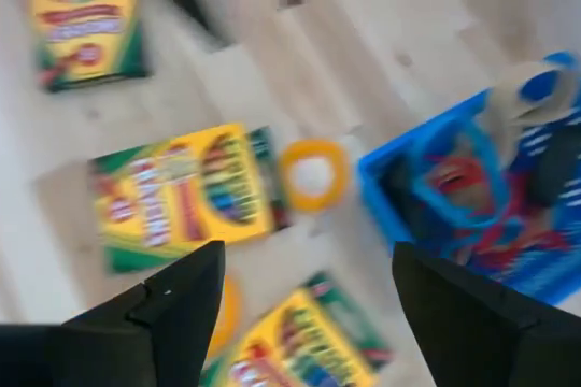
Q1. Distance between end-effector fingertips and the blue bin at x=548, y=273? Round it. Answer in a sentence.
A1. Right now, the blue bin at x=548, y=273 is 17cm from the gripper tips.

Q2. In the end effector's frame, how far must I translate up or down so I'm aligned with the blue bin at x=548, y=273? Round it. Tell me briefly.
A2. Move the gripper 5cm down.

